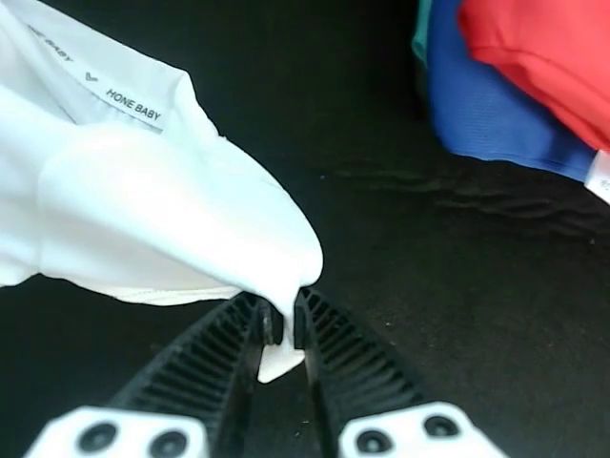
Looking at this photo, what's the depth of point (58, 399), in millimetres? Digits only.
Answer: 205
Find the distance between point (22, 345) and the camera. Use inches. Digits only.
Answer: 8.1
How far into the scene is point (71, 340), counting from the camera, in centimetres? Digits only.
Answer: 20.7
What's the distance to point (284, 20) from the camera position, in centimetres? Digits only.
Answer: 22.1
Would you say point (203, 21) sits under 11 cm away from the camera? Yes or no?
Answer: no
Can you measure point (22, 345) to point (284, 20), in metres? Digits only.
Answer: 0.205
